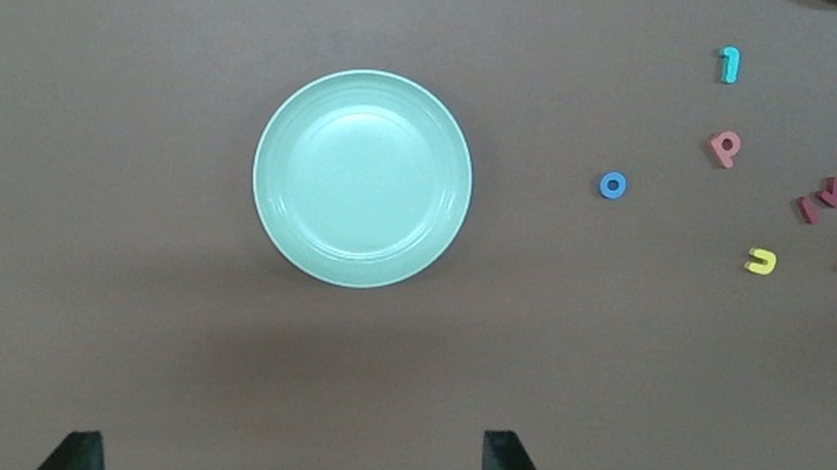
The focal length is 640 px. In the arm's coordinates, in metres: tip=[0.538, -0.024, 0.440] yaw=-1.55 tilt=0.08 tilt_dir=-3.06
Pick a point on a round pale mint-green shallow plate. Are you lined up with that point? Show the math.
Round pale mint-green shallow plate: pixel (361, 161)
Where the gripper would land: (322, 190)
Offset right in the image ≈ 0.037 m
Offset up in the image ≈ 0.026 m
Image right, in the arm's axes = (cos(yaw), sin(yaw)) = (cos(-1.55), sin(-1.55)) = (0.021, -1.000)
Image up, in the arm's axes = (-sin(yaw), cos(yaw)) = (1.000, 0.021)
Move = offset right · image right + offset up · image up = 0.037 · (0.021, -1.000) + 0.026 · (1.000, 0.021) = (0.027, -0.036) m
Goal = tip + move = (0.538, -0.024) + (0.027, -0.036) = (0.565, -0.060) m
Distance to move = √(0.027² + (-0.036)²) = 0.045 m
Lined up (within 0.02 m)? 0.045 ≥ 0.02, so no
